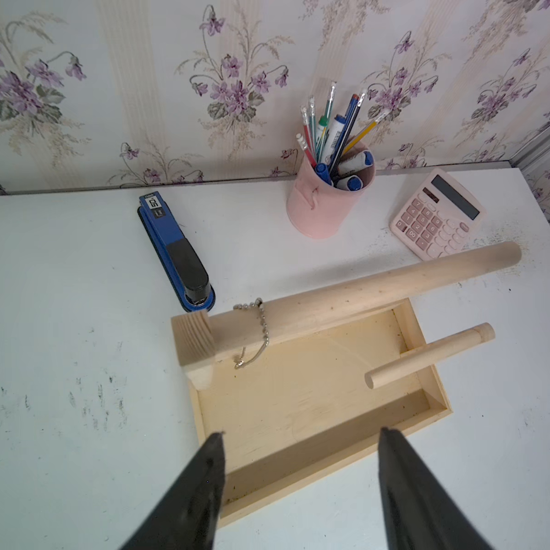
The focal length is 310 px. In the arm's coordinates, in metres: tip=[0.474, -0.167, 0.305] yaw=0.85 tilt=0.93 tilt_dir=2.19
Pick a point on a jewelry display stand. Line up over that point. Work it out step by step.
Jewelry display stand: pixel (301, 405)
Where the gripper would land: (232, 428)
Gap right in the picture: about 0.080 m
Gap up in the picture: about 0.024 m
Picture right, in the arm's axes = (cos(yaw), sin(yaw)) = (cos(0.85), sin(0.85)) = (0.660, 0.751)
Picture up, in the arm's axes = (-sin(yaw), cos(yaw)) = (-0.751, 0.660)
Move = gap right * picture right + gap up * picture up = 0.080 * (0.660, 0.751) + 0.024 * (-0.751, 0.660) = (0.035, 0.076) m
Goal = tip + move = (0.474, -0.167) + (0.035, 0.076) = (0.509, -0.091) m
Distance to move = sqrt(0.035^2 + 0.076^2) = 0.084 m
Lined up to begin with (within 0.02 m)? 0.084 >= 0.02, so no
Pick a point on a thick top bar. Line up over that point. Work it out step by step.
Thick top bar: pixel (373, 283)
Where the gripper would land: (232, 428)
Gap right in the picture: about 0.055 m
Gap up in the picture: about 0.076 m
Picture right, in the arm's axes = (cos(yaw), sin(yaw)) = (cos(0.85), sin(0.85)) = (0.660, 0.751)
Picture up, in the arm's axes = (-sin(yaw), cos(yaw)) = (-0.751, 0.660)
Move = gap right * picture right + gap up * picture up = 0.055 * (0.660, 0.751) + 0.076 * (-0.751, 0.660) = (-0.021, 0.091) m
Goal = tip + move = (0.474, -0.167) + (-0.021, 0.091) = (0.453, -0.076) m
Distance to move = sqrt((-0.021)^2 + 0.091^2) = 0.093 m
Lined up to begin with (within 0.02 m)? 0.093 >= 0.02, so no
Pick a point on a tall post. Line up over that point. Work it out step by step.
Tall post: pixel (194, 341)
Where the gripper would land: (232, 428)
Gap right in the picture: about -0.039 m
Gap up in the picture: about 0.037 m
Picture right, in the arm's axes = (cos(yaw), sin(yaw)) = (cos(0.85), sin(0.85)) = (0.660, 0.751)
Picture up, in the arm's axes = (-sin(yaw), cos(yaw)) = (-0.751, 0.660)
Move = gap right * picture right + gap up * picture up = -0.039 * (0.660, 0.751) + 0.037 * (-0.751, 0.660) = (-0.054, -0.005) m
Goal = tip + move = (0.474, -0.167) + (-0.054, -0.005) = (0.420, -0.172) m
Distance to move = sqrt((-0.054)^2 + (-0.005)^2) = 0.054 m
Lined up to begin with (within 0.02 m)? 0.054 >= 0.02, so no
